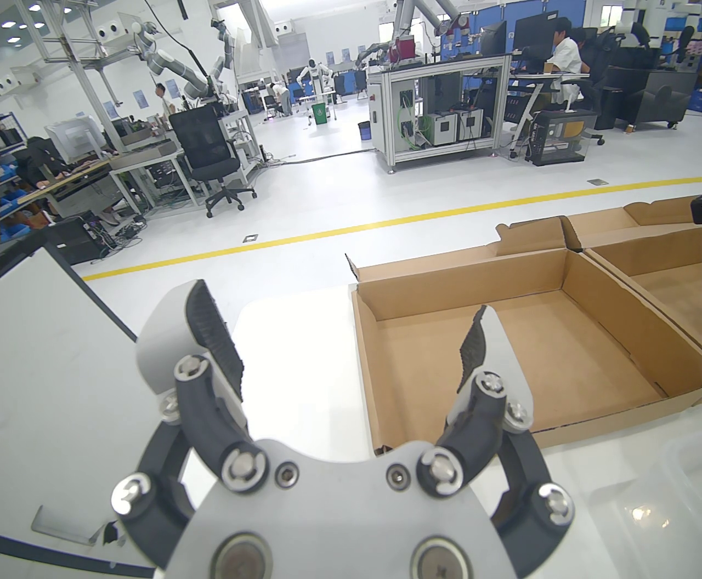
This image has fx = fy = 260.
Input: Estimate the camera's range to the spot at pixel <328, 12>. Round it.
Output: Approximately 441 cm.
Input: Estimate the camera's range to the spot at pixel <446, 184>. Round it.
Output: Approximately 243 cm.
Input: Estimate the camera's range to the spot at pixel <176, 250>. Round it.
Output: Approximately 240 cm.
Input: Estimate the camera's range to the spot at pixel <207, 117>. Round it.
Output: Approximately 264 cm.
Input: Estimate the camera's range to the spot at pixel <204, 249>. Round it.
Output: Approximately 230 cm.
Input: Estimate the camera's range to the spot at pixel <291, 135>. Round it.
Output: Approximately 482 cm.
